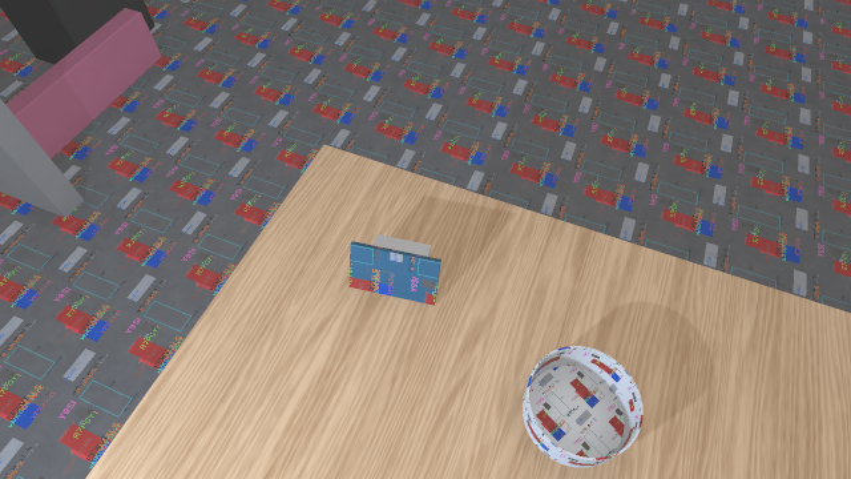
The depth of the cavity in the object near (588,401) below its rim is 5.3 cm.
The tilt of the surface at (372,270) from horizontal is 65 deg.
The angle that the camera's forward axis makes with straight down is 34 deg.
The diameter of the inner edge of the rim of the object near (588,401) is 13.0 cm.
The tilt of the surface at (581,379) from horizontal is 0 deg.
